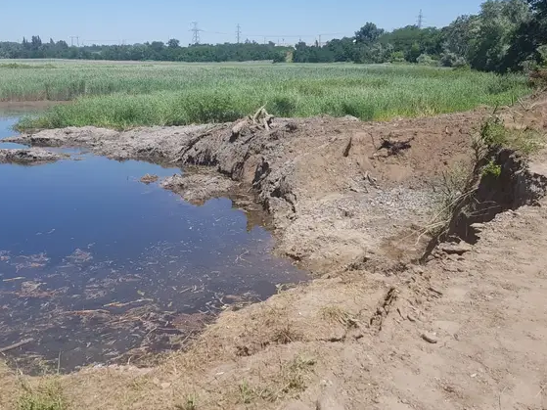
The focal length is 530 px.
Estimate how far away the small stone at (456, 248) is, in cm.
603.1
